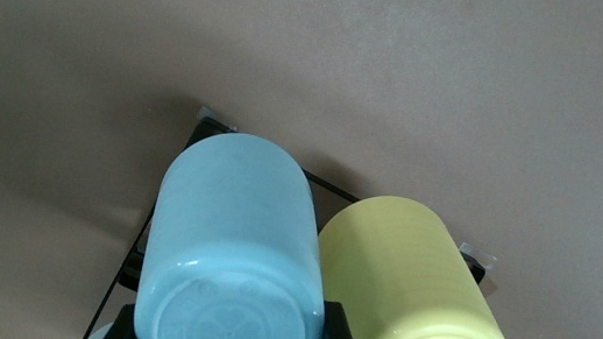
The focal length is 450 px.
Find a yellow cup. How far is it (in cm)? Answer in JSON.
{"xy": [396, 270], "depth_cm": 18.6}
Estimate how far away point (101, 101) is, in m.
0.29
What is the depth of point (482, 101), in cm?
29.9
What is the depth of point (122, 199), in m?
0.31
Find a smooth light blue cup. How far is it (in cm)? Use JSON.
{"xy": [228, 311], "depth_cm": 13.9}
